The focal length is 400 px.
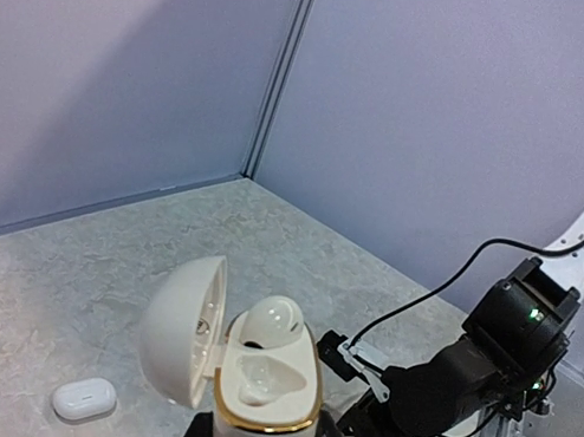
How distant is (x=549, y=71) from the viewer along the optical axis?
0.655 metres

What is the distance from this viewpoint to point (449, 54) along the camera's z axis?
0.756m

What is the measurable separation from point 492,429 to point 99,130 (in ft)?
2.622

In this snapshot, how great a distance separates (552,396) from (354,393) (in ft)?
1.499

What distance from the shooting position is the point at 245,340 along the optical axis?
8.3cm

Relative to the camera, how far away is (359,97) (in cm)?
88.4

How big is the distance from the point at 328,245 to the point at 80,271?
0.498m

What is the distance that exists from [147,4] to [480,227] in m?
0.772

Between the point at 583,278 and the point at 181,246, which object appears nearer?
the point at 583,278

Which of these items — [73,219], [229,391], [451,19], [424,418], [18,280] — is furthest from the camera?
[451,19]

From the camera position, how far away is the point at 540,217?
0.726m

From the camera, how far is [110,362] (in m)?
0.406

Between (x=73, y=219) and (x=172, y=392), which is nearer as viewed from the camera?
(x=172, y=392)

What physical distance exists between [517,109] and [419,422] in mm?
678

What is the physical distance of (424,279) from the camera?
2.920 ft

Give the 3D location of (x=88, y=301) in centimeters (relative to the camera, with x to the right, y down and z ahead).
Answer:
(-26.4, 10.9, 46.9)

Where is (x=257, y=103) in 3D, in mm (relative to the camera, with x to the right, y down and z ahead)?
(-84, -286, 969)

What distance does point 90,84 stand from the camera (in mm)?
559

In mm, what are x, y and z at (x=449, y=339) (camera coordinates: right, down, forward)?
(293, 221, 683)

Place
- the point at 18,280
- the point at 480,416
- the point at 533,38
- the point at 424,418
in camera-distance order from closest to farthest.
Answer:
the point at 424,418
the point at 18,280
the point at 480,416
the point at 533,38

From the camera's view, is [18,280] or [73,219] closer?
[18,280]

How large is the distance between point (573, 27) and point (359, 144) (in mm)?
548

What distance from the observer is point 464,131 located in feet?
2.554
